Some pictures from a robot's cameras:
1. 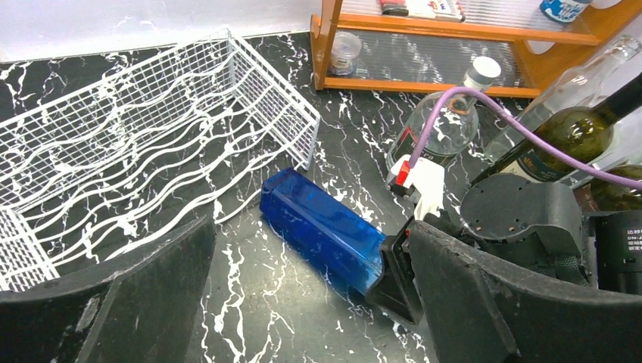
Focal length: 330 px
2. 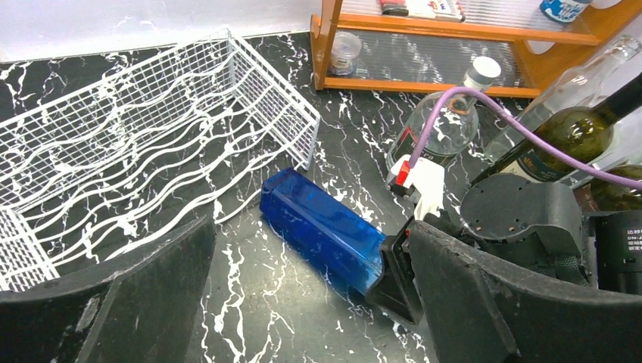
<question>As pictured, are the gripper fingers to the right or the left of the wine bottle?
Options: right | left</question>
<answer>left</answer>
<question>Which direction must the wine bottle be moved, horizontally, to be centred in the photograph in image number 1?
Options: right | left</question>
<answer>left</answer>
